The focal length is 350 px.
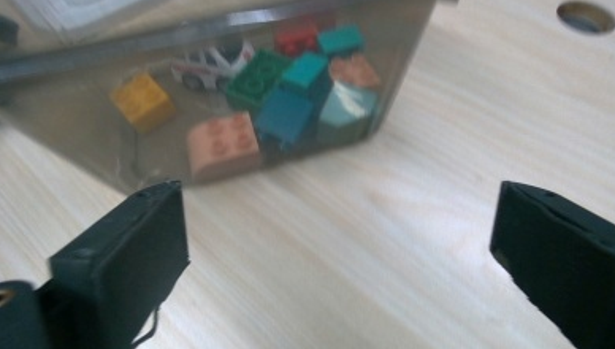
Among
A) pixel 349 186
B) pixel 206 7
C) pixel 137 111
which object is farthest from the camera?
pixel 206 7

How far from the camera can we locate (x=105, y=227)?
2.61 inches

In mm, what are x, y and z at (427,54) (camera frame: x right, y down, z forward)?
(102, -102, 292)

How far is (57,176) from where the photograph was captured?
24.2cm

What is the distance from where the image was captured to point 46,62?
0.374 feet

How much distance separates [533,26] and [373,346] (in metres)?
0.31

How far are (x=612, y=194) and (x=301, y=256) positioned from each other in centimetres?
20.7

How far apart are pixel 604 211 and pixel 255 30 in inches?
9.49

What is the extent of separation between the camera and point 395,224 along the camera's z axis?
0.22 metres

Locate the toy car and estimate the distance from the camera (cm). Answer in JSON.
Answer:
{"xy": [211, 59], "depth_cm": 13.4}

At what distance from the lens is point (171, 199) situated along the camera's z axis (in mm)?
80

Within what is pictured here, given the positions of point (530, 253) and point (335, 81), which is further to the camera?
point (335, 81)

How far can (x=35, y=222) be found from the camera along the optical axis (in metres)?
0.23

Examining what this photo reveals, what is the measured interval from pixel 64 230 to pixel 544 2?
1.459ft

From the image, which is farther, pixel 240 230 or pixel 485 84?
pixel 485 84

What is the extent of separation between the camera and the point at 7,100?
0.12 meters

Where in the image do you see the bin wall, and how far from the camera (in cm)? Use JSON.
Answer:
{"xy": [75, 140], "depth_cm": 15.8}

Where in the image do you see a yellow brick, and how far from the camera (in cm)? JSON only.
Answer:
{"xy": [141, 100], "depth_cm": 14.6}

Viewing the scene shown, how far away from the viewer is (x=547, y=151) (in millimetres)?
241

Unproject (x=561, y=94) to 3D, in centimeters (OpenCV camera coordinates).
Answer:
(20.0, -6.3, 26.7)
